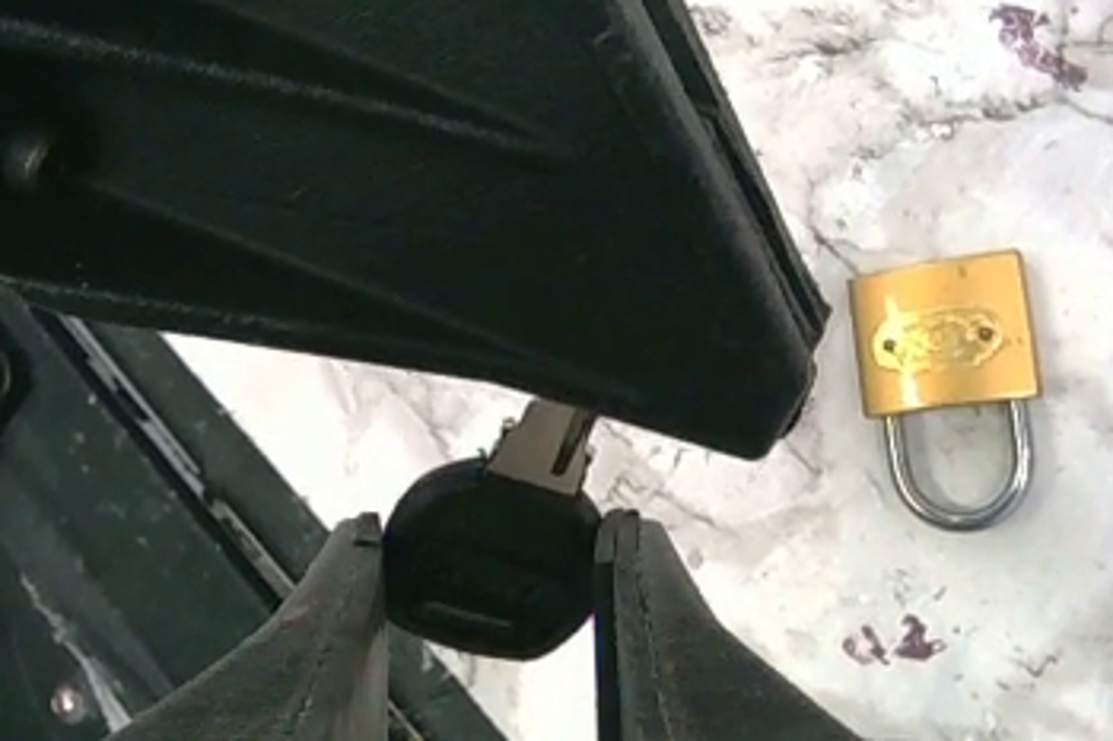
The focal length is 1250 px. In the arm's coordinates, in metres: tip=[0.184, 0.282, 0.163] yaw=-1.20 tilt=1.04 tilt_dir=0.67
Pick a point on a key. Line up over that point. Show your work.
Key: at (488, 561)
Going straight down, the gripper lands at: (520, 550)
Gap right in the picture ≈ 0.001 m
Gap up in the picture ≈ 0.000 m
Picture right, in the arm's axes = (cos(yaw), sin(yaw)) = (cos(-1.20), sin(-1.20)) = (0.362, -0.932)
Picture up, in the arm's axes = (-sin(yaw), cos(yaw)) = (0.932, 0.362)
Move = gap right × picture right + gap up × picture up = 0.001 × (0.362, -0.932) + 0.000 × (0.932, 0.362) = (0.000, -0.001) m
Goal = tip + move = (0.184, 0.282) + (0.000, -0.001) = (0.184, 0.281) m
Length of the move = √(0.000² + (-0.001)²) = 0.001 m
Lined up before moving (within 0.02 m)? 0.001 < 0.02, so yes
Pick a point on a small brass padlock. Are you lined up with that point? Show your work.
Small brass padlock: at (949, 351)
Going straight down, the gripper lands at: (520, 550)
Gap right in the picture ≈ 0.025 m
Gap up in the picture ≈ 0.037 m
Picture right, in the arm's axes = (cos(yaw), sin(yaw)) = (cos(-1.20), sin(-1.20)) = (0.362, -0.932)
Picture up, in the arm's axes = (-sin(yaw), cos(yaw)) = (0.932, 0.362)
Move = gap right × picture right + gap up × picture up = 0.025 × (0.362, -0.932) + 0.037 × (0.932, 0.362) = (0.044, -0.010) m
Goal = tip + move = (0.184, 0.282) + (0.044, -0.010) = (0.228, 0.272) m
Length of the move = √(0.044² + (-0.010)²) = 0.045 m
Lined up (within 0.02 m)? 0.045 ≥ 0.02, so no
